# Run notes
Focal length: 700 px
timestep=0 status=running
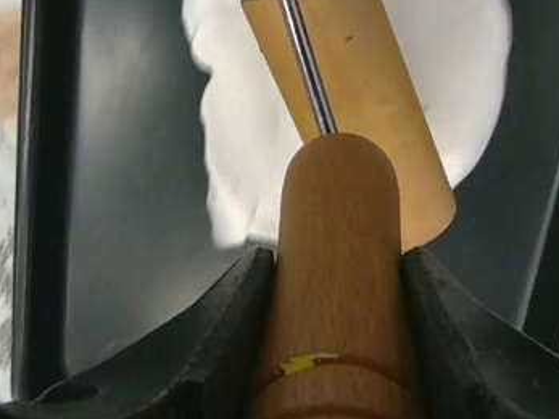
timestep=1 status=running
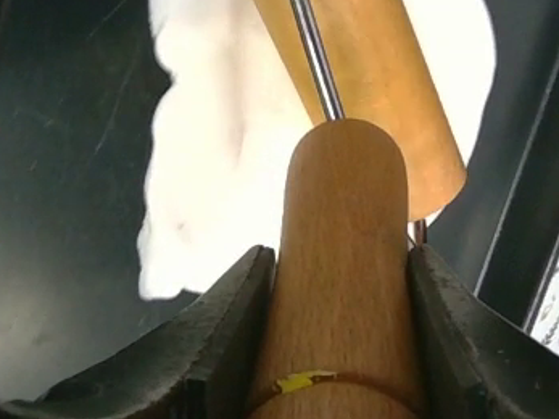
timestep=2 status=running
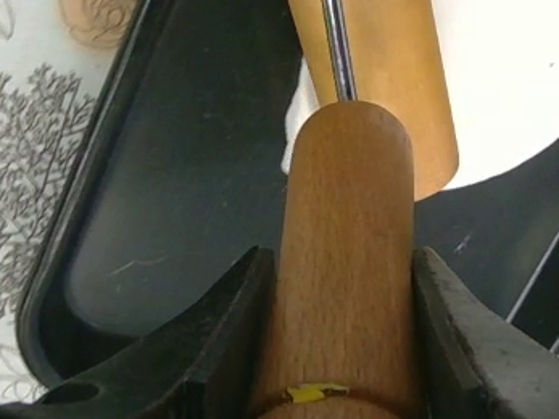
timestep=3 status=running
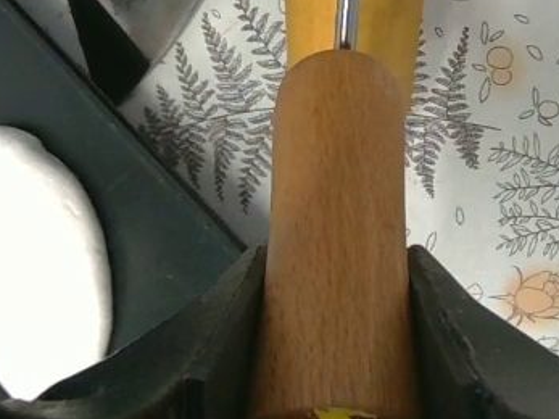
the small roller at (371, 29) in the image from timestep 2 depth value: 7 inches
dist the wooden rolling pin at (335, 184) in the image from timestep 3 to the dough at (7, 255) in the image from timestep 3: 11 inches
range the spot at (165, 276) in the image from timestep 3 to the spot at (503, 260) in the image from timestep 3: 6 inches
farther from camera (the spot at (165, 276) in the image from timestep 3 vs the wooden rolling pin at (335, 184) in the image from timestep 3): The spot at (165, 276) in the image from timestep 3
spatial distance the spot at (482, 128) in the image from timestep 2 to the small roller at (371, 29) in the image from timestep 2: 3 inches
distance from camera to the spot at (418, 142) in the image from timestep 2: 8 inches
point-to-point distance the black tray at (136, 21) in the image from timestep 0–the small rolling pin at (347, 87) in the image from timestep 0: 4 inches
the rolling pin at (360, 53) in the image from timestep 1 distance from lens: 8 inches
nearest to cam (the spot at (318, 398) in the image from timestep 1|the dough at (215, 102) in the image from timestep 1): The spot at (318, 398) in the image from timestep 1
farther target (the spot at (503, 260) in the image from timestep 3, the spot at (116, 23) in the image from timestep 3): The spot at (116, 23) in the image from timestep 3
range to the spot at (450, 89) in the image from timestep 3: 10 inches
